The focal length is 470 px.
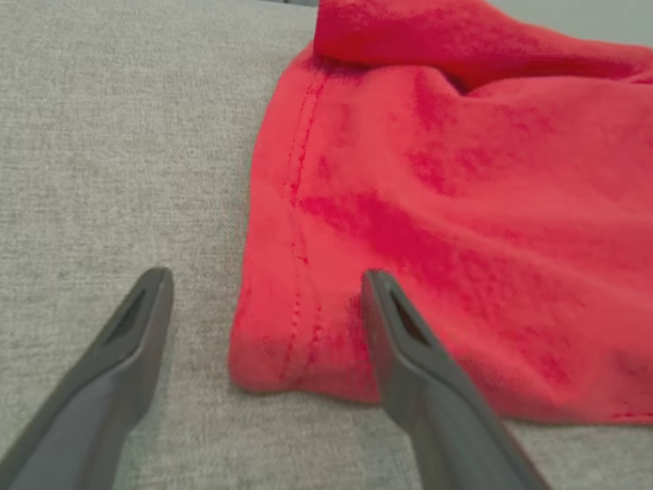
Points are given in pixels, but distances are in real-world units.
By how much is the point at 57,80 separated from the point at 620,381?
0.634ft

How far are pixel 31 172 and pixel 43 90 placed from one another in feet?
0.14

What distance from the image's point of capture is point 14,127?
0.435ft

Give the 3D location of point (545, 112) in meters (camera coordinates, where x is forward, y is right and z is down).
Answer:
(0.187, 0.079, -0.049)

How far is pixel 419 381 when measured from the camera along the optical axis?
0.08m

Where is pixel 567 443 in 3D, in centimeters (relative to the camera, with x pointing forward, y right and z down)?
(11.7, 5.6, 4.7)

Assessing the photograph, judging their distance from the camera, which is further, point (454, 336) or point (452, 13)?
point (452, 13)

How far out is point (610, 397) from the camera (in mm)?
126

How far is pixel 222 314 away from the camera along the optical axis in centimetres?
11.0

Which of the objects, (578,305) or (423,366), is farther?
(578,305)

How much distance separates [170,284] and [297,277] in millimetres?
29

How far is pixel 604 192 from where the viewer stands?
0.18 meters

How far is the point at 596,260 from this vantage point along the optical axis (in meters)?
0.15

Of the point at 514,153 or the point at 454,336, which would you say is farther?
the point at 514,153

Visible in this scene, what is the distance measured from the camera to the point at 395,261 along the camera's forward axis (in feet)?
0.43

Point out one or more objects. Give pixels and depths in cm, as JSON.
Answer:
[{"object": "garment", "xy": [552, 216], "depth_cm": 15.8}]

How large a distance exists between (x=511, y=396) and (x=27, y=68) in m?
0.18

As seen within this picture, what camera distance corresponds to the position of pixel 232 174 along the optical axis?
0.478 ft
